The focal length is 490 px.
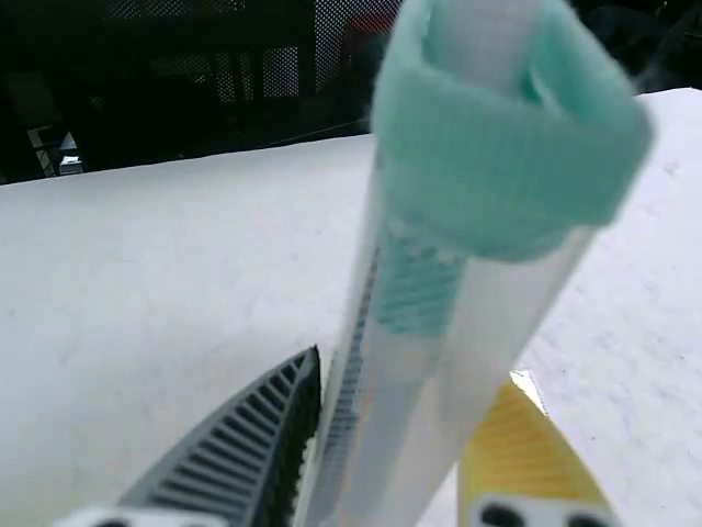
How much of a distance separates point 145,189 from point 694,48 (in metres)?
1.37

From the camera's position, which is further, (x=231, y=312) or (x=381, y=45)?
(x=381, y=45)

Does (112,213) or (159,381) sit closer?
(159,381)

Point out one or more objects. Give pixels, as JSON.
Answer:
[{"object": "pouch", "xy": [439, 286]}]

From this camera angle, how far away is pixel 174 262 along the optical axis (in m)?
0.36

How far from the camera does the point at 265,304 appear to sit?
0.33 metres

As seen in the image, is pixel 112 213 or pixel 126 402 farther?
pixel 112 213

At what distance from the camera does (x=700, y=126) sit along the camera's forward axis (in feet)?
1.87

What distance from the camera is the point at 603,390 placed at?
0.29 meters

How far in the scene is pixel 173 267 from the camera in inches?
13.95

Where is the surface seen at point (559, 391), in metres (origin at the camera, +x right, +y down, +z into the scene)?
(0.119, 0.073, 0.284)

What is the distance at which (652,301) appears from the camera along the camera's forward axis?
34.4 centimetres

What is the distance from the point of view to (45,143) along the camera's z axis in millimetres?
1550

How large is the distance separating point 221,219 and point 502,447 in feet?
1.12

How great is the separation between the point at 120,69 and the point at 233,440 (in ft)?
1.80

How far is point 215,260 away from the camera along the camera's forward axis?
361 mm

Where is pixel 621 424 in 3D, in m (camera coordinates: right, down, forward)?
(0.146, 0.087, 0.269)

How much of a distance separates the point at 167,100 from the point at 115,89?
0.05 meters
